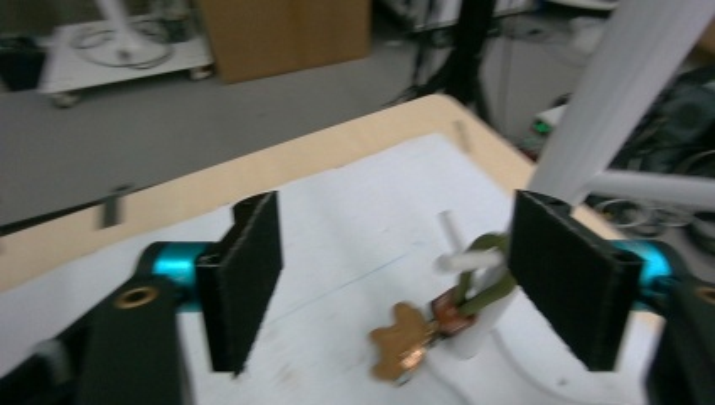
Q: Estimate the extra distance from the camera to the surface at (319, 125) compared with the green strap at (488, 282). I need it in centimeters.
A: 130.0
Q: Could you check if the charm at (402, 343) is closer to the camera than 11 centimetres? Return a boolean.
A: False
Q: which is nearer, the surface at (365, 118) or the surface at (407, 53)
A: surface at (365, 118)
